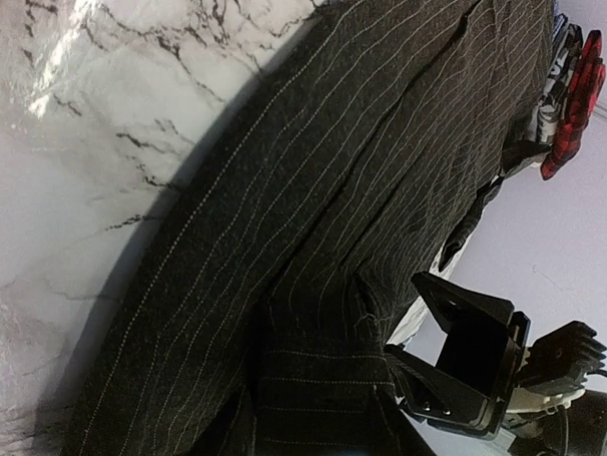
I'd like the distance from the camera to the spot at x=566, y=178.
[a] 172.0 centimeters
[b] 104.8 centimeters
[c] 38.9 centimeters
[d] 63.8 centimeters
[d]

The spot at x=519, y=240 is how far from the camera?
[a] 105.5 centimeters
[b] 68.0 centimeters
[b]

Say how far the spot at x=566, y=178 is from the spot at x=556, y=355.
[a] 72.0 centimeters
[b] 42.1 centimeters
[a]

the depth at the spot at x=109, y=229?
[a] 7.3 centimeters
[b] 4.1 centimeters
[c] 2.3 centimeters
[a]

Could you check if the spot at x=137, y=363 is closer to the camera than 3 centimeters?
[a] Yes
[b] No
[b]

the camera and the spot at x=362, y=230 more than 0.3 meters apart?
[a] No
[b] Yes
[a]

